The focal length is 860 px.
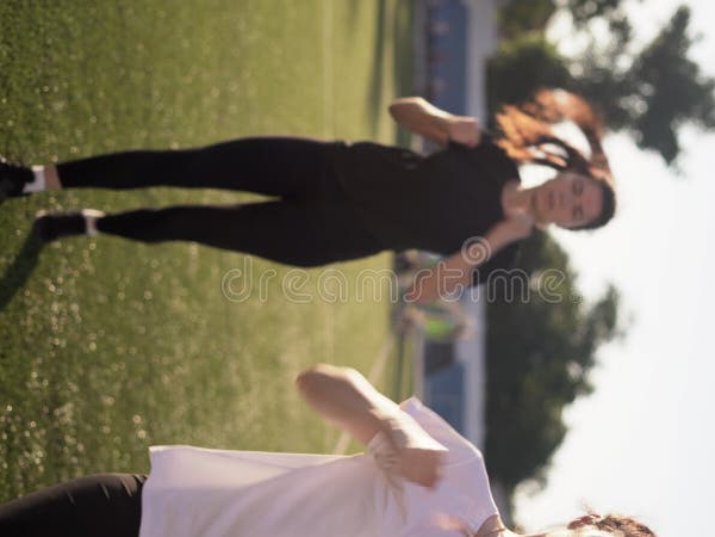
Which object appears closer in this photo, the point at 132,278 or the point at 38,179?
the point at 38,179

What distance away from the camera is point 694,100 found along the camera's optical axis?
27437mm

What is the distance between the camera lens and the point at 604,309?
112 ft

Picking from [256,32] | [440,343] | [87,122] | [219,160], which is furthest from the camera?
[440,343]

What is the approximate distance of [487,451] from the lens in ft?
101

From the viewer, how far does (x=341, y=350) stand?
35.7ft

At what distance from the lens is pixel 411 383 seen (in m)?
19.3

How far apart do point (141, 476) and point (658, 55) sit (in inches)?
1106

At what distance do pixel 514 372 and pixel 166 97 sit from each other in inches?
1077

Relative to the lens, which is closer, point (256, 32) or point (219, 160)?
point (219, 160)

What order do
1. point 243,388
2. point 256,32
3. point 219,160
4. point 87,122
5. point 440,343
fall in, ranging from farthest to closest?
point 440,343
point 256,32
point 243,388
point 87,122
point 219,160

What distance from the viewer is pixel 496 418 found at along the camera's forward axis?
30.6 m

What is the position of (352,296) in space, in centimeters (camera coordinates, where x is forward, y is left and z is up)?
(1265, 8, -41)

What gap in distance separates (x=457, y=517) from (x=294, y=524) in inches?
16.1

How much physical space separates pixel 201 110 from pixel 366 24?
882cm

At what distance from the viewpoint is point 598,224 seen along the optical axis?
3.62 m

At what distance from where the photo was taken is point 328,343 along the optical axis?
33.0ft

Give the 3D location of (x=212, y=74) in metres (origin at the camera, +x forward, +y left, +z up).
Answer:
(6.38, 1.07, 1.43)

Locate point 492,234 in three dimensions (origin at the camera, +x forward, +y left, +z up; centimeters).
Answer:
(358, -57, 14)

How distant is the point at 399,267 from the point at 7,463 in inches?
573

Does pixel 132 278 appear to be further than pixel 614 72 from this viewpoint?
No

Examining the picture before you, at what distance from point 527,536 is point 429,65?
23232mm

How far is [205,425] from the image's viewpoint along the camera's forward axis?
222 inches
